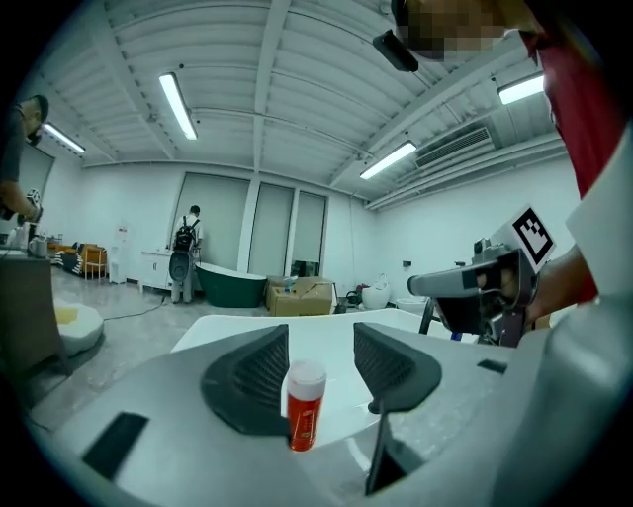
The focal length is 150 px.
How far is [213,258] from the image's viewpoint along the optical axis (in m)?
2.771

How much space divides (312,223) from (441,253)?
114.85 inches

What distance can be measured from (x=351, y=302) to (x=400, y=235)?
206.6 cm

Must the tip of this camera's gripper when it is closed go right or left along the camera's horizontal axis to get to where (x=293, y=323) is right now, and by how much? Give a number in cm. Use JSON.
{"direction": "left", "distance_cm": 16.4}

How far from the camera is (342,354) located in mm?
924

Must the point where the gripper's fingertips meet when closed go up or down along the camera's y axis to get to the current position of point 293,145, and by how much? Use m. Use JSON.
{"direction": "up", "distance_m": 2.036}

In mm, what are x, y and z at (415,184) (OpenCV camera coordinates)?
(2033, -1424, 2659)

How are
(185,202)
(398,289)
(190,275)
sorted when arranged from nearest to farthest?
1. (190,275)
2. (185,202)
3. (398,289)

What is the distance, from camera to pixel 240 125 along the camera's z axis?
1.832 meters

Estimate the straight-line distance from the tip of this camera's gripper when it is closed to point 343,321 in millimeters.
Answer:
973

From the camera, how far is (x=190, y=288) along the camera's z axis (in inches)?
78.58

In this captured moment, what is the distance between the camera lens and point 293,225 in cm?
330.3

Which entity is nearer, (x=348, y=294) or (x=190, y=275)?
(x=190, y=275)

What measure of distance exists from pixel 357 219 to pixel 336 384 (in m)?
3.865

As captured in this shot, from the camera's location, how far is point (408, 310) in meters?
2.201

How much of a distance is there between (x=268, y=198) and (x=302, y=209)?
83.0 cm

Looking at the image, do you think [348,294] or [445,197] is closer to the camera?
[445,197]

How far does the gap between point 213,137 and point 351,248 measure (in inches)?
155.01

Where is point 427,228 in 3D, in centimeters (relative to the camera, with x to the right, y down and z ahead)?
(236.7, -52.9, 281.7)

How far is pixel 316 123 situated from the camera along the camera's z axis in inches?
73.78

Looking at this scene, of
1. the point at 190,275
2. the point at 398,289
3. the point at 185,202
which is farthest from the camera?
the point at 398,289

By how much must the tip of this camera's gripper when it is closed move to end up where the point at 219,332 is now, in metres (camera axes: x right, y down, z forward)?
(-0.538, 0.371, 0.544)

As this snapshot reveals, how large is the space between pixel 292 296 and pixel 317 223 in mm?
2243

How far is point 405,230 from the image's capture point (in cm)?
337.8

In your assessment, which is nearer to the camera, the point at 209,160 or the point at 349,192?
the point at 209,160

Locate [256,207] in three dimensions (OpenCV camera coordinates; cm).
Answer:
(-139.0, -101.1, 313.3)

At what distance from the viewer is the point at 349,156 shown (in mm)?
2623
